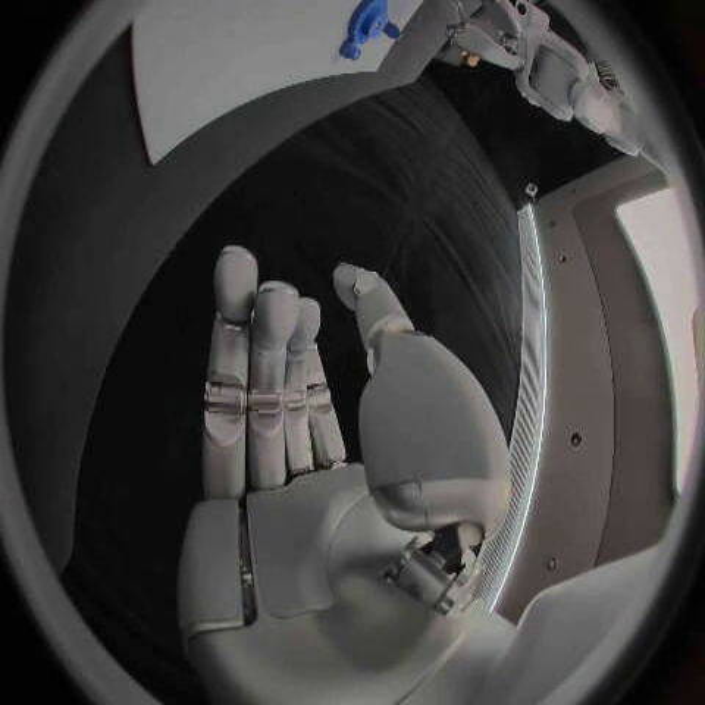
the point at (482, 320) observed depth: 108 cm.
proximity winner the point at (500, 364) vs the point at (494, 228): The point at (500, 364).
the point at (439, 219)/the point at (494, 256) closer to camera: The point at (439, 219).
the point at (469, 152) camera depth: 140 cm.
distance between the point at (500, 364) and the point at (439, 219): 89 cm.
